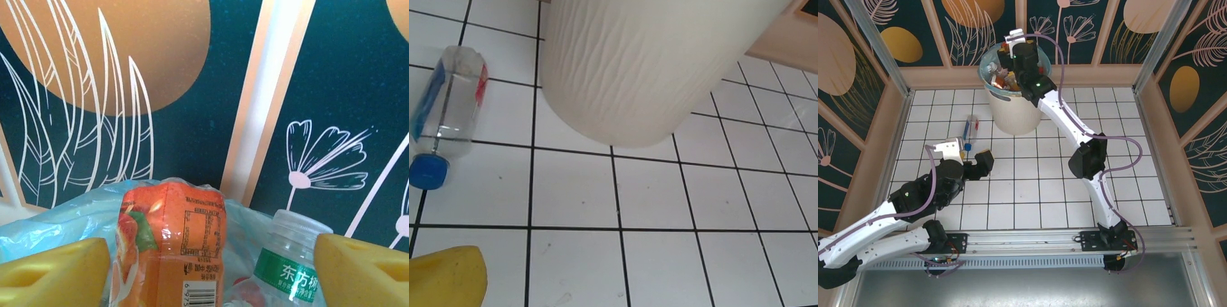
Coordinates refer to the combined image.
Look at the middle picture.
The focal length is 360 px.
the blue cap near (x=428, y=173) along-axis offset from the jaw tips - 0.201 metres
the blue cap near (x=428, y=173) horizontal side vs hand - left
